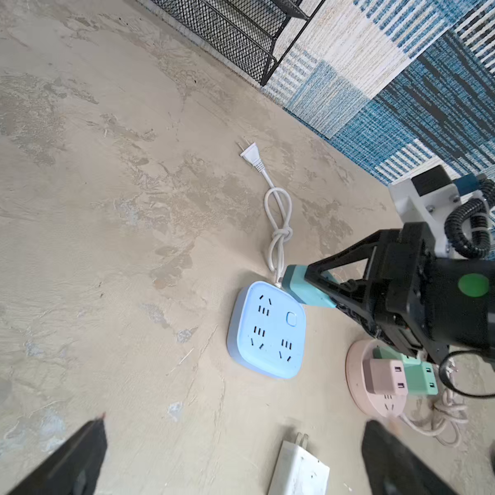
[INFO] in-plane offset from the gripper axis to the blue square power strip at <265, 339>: 3 cm to the right / 16 cm down.
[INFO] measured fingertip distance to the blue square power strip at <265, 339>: 25 cm.
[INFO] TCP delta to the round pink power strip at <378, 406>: 21 cm to the right / 30 cm down / 20 cm forward.
